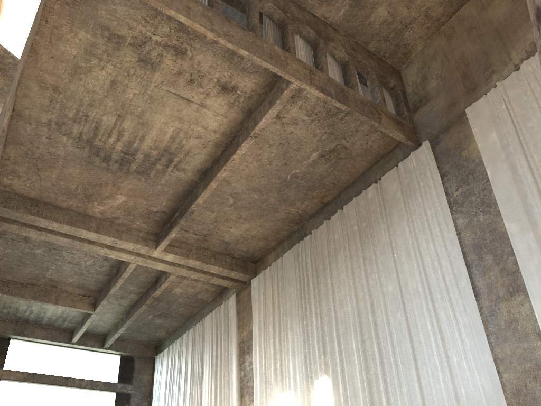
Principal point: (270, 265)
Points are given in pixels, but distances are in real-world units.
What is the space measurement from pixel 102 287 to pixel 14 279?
9.87 feet

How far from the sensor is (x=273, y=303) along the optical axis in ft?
47.2

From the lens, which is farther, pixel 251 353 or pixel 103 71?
pixel 251 353

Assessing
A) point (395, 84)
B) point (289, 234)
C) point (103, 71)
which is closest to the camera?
point (103, 71)

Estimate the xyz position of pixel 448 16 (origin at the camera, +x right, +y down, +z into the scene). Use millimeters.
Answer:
(4217, -5906, 11012)

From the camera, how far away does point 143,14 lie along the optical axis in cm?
842

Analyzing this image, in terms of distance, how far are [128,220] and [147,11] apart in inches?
262

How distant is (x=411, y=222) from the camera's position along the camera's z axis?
10225 millimetres

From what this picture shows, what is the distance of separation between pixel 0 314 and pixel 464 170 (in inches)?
718

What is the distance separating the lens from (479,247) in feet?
29.1

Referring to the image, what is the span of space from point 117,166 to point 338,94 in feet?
19.0

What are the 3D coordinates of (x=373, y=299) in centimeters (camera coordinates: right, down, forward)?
(239, 78, 1075)

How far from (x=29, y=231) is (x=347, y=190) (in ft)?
29.6

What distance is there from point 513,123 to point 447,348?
440 cm

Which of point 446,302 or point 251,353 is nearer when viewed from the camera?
point 446,302

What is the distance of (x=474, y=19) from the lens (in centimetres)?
1043

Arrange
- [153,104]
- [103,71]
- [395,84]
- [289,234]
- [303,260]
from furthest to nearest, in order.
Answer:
[289,234] > [303,260] > [395,84] > [153,104] > [103,71]

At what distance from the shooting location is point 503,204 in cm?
845

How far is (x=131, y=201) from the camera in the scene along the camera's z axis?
42.8ft

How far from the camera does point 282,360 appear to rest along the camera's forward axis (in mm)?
13202

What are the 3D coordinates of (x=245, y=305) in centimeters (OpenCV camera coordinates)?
(-88, 138, 1622)

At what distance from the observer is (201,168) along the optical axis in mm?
12009

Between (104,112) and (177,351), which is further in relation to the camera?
(177,351)
